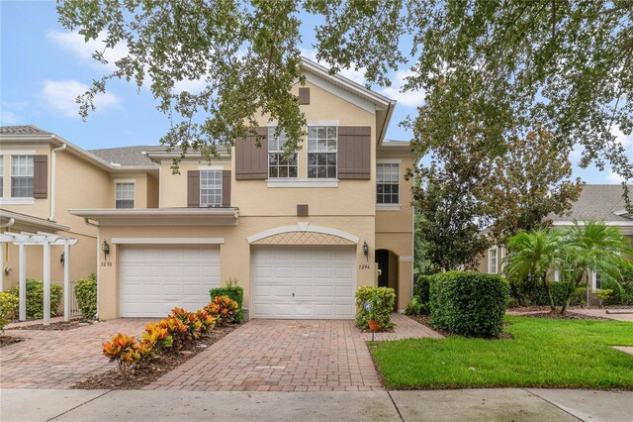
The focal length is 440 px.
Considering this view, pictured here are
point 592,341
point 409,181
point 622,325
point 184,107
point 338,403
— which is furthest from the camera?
point 409,181

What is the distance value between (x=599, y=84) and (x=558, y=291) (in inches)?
495

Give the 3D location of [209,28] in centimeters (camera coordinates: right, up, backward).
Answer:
(-145, 247, -590)

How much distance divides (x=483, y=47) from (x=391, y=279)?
11918 millimetres

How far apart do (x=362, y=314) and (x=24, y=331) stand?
8704 millimetres

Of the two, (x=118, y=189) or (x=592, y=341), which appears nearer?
(x=592, y=341)

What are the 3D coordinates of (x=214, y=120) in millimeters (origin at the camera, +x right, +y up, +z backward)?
(-1622, 1434, -6906)

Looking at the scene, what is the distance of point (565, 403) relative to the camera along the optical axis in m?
5.32

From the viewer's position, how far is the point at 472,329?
9453 mm

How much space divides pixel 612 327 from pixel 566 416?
26.7 ft

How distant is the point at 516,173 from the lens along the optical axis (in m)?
17.5

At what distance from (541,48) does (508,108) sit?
103 cm

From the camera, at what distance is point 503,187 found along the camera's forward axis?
15922 millimetres

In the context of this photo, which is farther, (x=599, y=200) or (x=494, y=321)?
(x=599, y=200)

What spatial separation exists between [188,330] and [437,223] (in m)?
9.39

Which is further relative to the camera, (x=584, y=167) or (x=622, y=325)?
(x=622, y=325)

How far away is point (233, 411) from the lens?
509 centimetres

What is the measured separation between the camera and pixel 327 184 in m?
13.2

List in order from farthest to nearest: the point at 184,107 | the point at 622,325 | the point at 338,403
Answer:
the point at 622,325 > the point at 184,107 > the point at 338,403

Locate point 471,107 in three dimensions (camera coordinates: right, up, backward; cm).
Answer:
(252, 168, -710)

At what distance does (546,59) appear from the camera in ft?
20.2

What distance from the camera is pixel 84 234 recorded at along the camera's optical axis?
18.2 m

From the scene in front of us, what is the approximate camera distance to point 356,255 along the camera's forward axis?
43.2 feet
